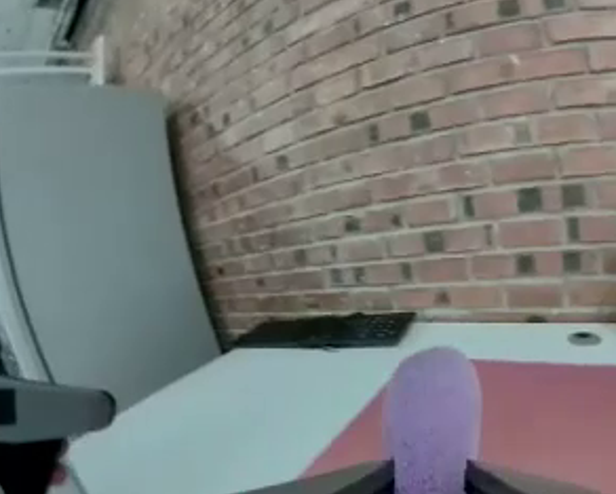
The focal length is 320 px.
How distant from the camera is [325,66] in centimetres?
69.9

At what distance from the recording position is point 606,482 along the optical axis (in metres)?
0.132

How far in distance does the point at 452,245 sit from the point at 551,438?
1.360ft

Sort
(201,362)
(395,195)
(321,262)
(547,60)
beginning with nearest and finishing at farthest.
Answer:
(547,60) < (395,195) < (321,262) < (201,362)

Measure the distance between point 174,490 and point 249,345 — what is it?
0.435 metres

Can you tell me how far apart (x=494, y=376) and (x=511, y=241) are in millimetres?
270

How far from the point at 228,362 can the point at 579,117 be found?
0.831 metres

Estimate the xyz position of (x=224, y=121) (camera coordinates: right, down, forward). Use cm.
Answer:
(-24.6, -35.3, 94.8)

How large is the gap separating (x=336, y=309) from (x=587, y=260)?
1.899ft

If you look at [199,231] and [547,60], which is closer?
[547,60]

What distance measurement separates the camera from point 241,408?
0.479 metres

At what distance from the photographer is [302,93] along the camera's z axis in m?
0.751

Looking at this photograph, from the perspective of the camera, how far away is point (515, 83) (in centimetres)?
45.1

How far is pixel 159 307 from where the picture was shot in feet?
3.135

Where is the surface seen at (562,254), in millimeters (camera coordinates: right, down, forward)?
(429, -2, 432)

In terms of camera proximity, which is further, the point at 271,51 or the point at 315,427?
the point at 271,51

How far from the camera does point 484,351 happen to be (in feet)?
1.399

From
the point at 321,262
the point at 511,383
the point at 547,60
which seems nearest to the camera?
the point at 511,383

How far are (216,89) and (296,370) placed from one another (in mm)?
817

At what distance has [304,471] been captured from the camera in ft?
0.972

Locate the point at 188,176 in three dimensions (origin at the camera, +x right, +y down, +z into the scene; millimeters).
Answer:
(-396, -232, 1112)

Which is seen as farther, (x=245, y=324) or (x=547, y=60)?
(x=245, y=324)

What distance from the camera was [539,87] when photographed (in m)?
0.425
